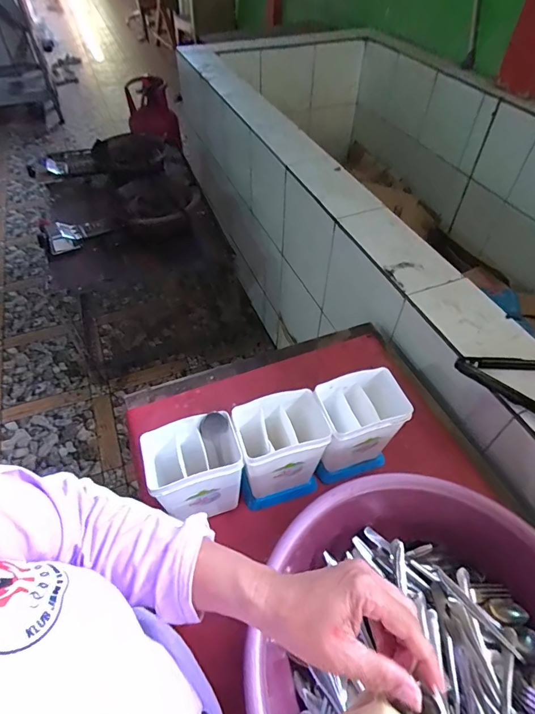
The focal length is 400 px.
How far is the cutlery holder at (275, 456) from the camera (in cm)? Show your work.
Edge pixels: (275, 393), (294, 498)
Actual span ≈ 16.3 cm
Span in the image = √((294 - 275)² + (498 - 393)²) = 107 px
Depth = focal length · actual span / span in the image = 400 · 16.3 / 107 = 60.9 cm
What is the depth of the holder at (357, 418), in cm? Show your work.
Edge pixels: (362, 370), (362, 473)
Actual span ≈ 16.3 cm
Span in the image = 473 - 370 = 103 px
Depth = focal length · actual span / span in the image = 400 · 16.3 / 103 = 63.3 cm
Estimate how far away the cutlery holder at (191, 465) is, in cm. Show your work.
Edge pixels: (186, 417), (186, 518)
Actual span ≈ 14.5 cm
Span in the image = 518 - 417 = 101 px
Depth = focal length · actual span / span in the image = 400 · 14.5 / 101 = 57.4 cm
